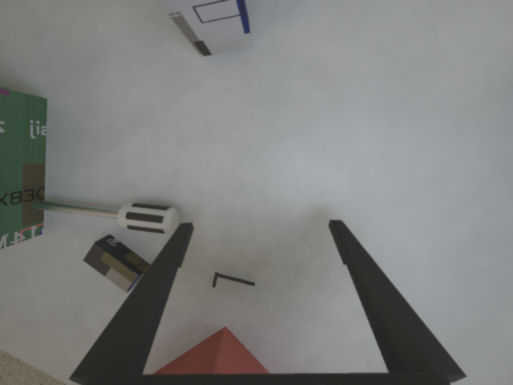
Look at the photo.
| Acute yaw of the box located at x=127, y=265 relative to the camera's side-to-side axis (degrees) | 39 deg |
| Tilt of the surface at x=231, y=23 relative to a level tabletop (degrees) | 90 deg |
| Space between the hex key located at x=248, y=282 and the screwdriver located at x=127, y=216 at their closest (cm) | 5.6 centimeters |
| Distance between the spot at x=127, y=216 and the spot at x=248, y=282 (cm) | 12.1 centimeters |
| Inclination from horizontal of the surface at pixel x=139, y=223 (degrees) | 8 deg |
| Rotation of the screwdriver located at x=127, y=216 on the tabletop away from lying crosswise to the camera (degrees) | 5 deg |
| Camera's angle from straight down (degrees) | 13 deg |
